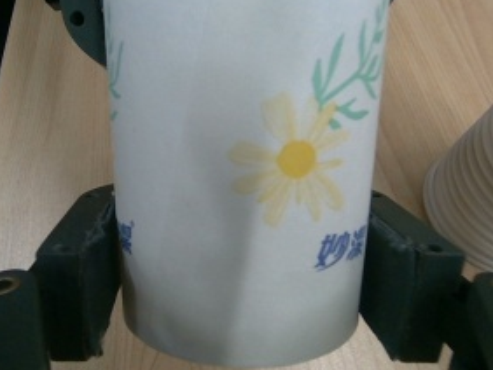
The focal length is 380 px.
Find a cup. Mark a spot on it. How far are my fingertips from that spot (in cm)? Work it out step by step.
Where the fingertips would meet: at (225, 210), depth ≈ 11.2 cm
Cup: at (245, 58), depth ≈ 5.7 cm
Forward = object depth − fingertip depth = 5.7 − 11.2 = -5.5 cm
Right of the fingertips ≈ -0.1 cm
Down from the fingertips ≈ -2.6 cm
Distance = √(forward² + right² + down²) = √((-5.5)² + (-0.1)² + (-2.6)²) = 6.1 cm
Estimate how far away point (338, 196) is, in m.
0.066
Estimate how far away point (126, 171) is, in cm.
7.1
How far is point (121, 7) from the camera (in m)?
0.064
